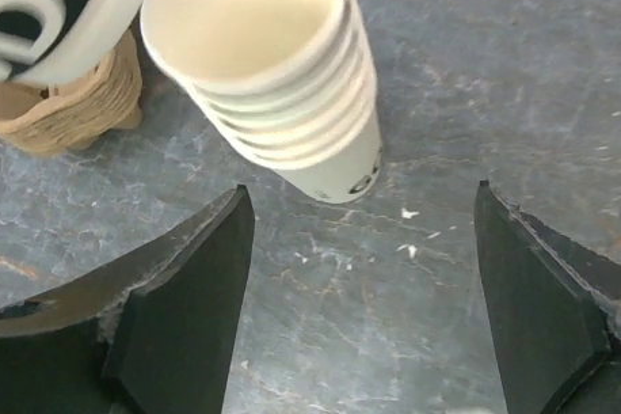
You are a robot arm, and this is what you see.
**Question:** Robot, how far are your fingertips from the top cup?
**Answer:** 134 mm

